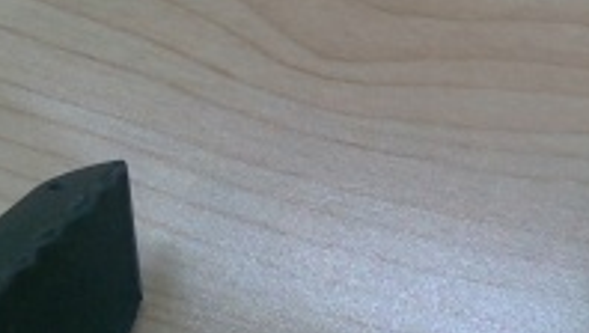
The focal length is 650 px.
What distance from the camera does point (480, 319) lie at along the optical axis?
0.322 ft

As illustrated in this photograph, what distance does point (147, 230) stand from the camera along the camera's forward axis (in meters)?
0.110

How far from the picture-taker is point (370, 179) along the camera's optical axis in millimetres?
110

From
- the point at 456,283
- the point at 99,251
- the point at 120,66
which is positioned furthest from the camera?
the point at 120,66

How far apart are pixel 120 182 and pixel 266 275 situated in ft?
0.099

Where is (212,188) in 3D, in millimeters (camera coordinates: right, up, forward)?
(-14, -4, 112)

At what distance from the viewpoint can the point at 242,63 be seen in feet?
0.405

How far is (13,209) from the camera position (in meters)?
0.078

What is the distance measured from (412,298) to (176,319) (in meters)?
0.037

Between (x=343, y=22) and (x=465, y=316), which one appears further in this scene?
(x=343, y=22)

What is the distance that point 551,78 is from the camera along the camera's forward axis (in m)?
0.117

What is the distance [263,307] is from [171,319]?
0.014m

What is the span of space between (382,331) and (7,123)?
0.076 metres

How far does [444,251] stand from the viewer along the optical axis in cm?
10.4

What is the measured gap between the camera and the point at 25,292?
66 millimetres

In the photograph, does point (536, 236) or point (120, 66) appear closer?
point (536, 236)

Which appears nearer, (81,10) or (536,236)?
(536,236)

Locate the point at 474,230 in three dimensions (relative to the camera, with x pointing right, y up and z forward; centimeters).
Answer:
(3.0, -1.1, 10.5)

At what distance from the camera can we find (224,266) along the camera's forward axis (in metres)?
0.106

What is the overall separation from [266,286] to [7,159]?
0.052 meters

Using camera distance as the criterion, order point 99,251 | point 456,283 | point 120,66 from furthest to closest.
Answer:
point 120,66 > point 456,283 > point 99,251

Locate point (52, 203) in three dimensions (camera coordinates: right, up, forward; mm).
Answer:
(-28, -4, 78)
